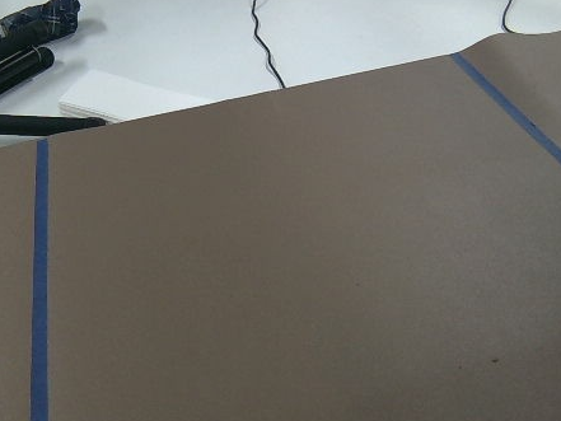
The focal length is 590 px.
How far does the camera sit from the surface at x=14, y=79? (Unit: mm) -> 764
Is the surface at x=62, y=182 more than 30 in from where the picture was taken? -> no
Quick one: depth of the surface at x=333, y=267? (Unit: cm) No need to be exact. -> 40
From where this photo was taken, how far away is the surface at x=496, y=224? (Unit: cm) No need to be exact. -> 42
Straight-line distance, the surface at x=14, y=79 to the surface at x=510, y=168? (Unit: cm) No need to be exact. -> 62
